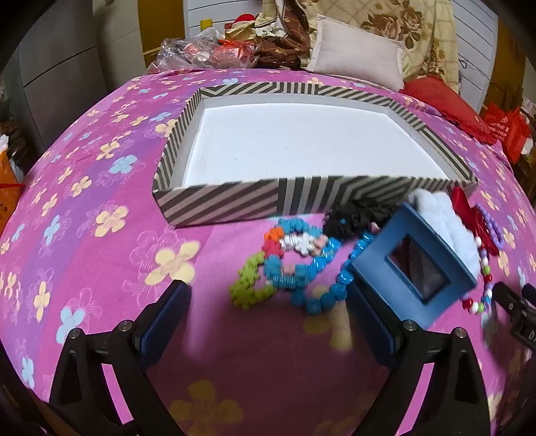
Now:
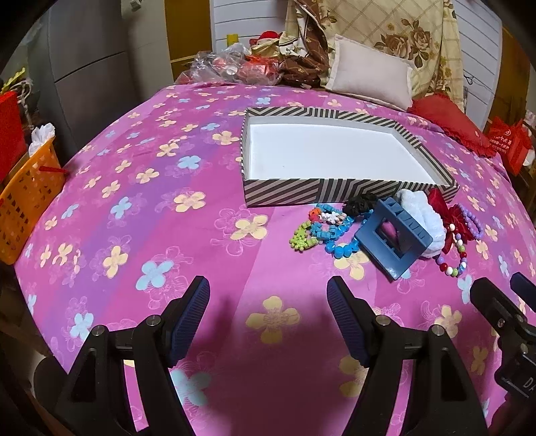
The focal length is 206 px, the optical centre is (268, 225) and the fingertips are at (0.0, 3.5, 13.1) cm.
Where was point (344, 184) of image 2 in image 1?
[324, 184]
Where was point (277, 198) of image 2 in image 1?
[215, 213]
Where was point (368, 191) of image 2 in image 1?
[364, 195]
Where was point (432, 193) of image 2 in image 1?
[455, 194]
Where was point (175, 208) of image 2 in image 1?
[95, 231]
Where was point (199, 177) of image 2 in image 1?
[127, 185]
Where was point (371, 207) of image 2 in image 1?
[373, 220]
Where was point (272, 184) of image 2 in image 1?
[199, 193]
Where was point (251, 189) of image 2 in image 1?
[169, 203]
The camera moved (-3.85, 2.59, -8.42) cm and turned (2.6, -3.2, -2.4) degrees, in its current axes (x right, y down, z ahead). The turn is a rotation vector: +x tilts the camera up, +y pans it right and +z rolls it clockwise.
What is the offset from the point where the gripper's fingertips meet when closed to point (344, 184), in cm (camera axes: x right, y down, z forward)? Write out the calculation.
Match in image 1: (324, 184)
Lens distortion: too large to triangulate
Estimated depth ≈ 20.5 cm
Right of the camera ≈ 8.1 cm
Down from the camera ≈ -4.3 cm
Offset = (right, down, depth) − fingertips = (8.1, -4.3, 20.5) − (0.0, 3.5, 13.1) = (8.1, -7.8, 7.4) cm
Between the fingers? no
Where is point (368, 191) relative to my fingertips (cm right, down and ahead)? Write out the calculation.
Match in image 1: (364, 195)
Lens distortion: too large to triangulate
Estimated depth ≈ 21.5 cm
Right of the camera ≈ 11.5 cm
Down from the camera ≈ -3.8 cm
Offset = (right, down, depth) − fingertips = (11.5, -3.8, 21.5) − (0.0, 3.5, 13.1) = (11.5, -7.3, 8.4) cm
Between the fingers? no
